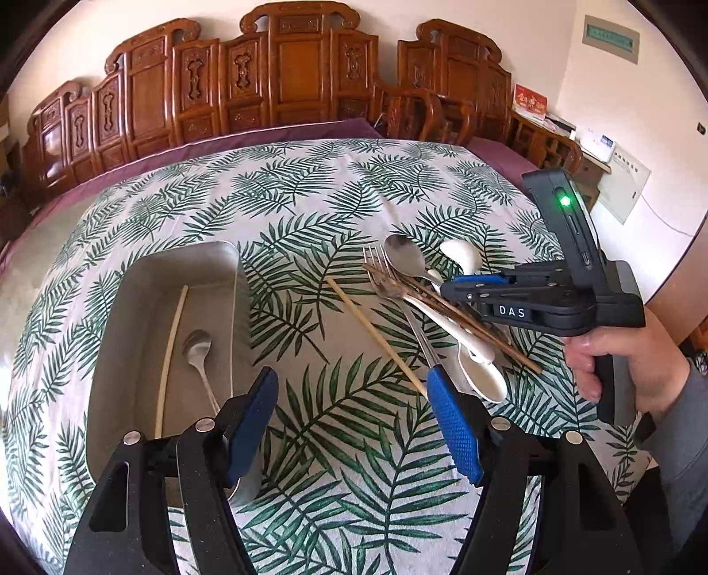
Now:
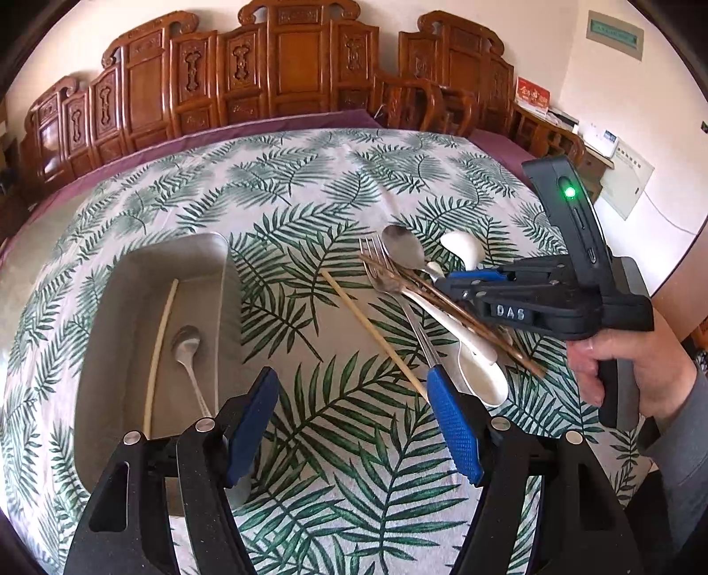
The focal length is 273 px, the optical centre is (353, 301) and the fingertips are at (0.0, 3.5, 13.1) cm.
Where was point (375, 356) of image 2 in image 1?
[378, 359]
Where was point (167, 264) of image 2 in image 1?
[177, 271]
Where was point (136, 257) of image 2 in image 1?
[146, 264]
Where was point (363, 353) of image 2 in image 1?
[366, 355]
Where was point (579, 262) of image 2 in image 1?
[574, 265]
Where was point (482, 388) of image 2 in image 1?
[485, 385]
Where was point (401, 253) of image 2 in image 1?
[402, 262]
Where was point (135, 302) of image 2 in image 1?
[145, 309]
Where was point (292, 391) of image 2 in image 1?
[300, 392]
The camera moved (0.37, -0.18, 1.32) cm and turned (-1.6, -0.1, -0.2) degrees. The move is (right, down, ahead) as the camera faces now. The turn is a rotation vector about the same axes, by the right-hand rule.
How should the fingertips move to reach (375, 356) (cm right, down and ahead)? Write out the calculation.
Match in image 1: (378, 359)
Lens distortion: small
With the camera's turn undone = (378, 359) rotated by (1.6, 0.1, 0.2) degrees = (378, 351)
Shift in y = 351 − 356 = -5 px, too small to triangulate
Depth by eye ≈ 20.9 cm
Right of the camera = (x − centre x) × depth / focal length = (375 − 353) × 20.9 / 273 = 1.7 cm
Down from the camera = (y − centre y) × depth / focal length = (356 − 301) × 20.9 / 273 = 4.2 cm
Offset = (right, down, depth) − fingertips = (1.7, 4.2, 20.9) − (0.0, 3.5, 13.1) = (1.7, 0.7, 7.8) cm
Between the fingers? no
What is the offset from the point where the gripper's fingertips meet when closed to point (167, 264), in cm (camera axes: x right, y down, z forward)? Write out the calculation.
Match in image 1: (177, 271)
Lens distortion: too large to triangulate
Depth by eye ≈ 21.1 cm
Right of the camera ≈ -17.5 cm
Down from the camera ≈ -3.5 cm
Offset = (right, down, depth) − fingertips = (-17.5, -3.5, 21.1) − (0.0, 3.5, 13.1) = (-17.5, -7.0, 8.0) cm
Between the fingers? no
